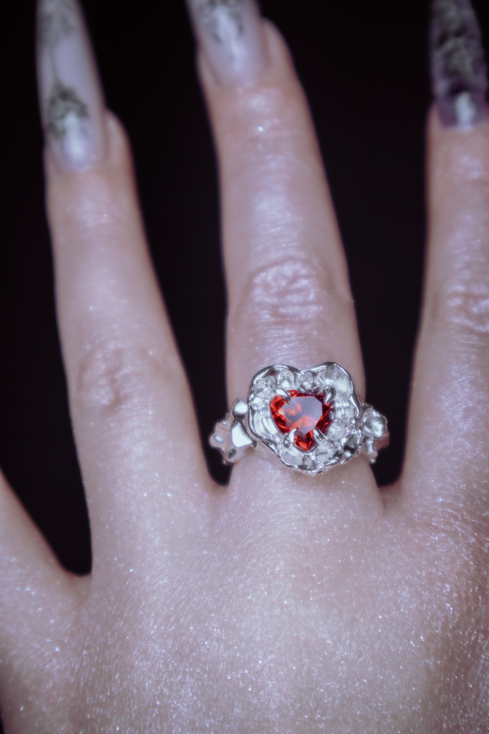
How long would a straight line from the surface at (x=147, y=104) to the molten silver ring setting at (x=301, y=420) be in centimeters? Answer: ~8.1 centimetres
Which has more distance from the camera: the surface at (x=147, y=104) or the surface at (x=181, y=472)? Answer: the surface at (x=147, y=104)
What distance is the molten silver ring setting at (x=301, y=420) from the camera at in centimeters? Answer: ~10.9 centimetres
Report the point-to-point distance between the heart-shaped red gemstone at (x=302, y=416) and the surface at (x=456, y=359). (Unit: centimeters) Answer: ~2.6 centimetres
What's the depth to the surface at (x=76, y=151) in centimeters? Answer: ~12.7 centimetres
